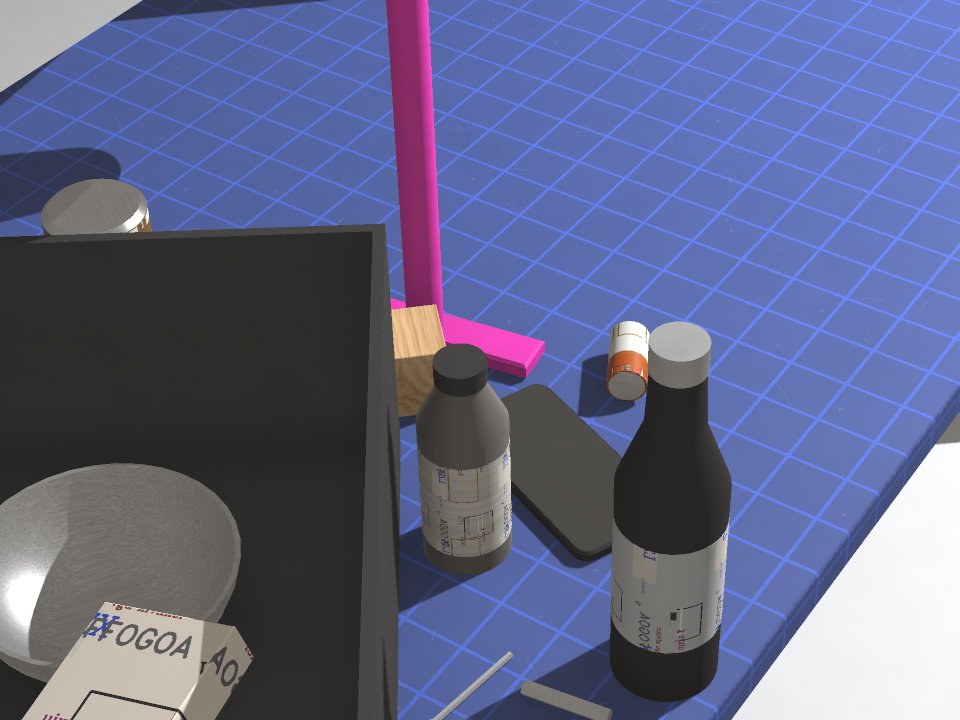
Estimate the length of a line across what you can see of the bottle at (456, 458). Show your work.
Actual size ~ 5.1 cm
Edges: (418, 461), (509, 456)
Apparent size = sqrt((509 - 418)**2 + (461 - 456)**2) = 91 px
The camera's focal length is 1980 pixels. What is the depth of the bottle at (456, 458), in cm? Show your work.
Distance from the camera = focal length * actual size / apparent size = 1980 * 5.1 / 91 = 111.0 cm
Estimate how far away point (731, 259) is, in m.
1.375
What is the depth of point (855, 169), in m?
1.453
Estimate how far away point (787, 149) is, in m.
1.475
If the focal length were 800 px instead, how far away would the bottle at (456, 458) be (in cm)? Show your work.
Distance from the camera = focal length * actual size / apparent size = 800 * 5.1 / 91 = 44.8 cm
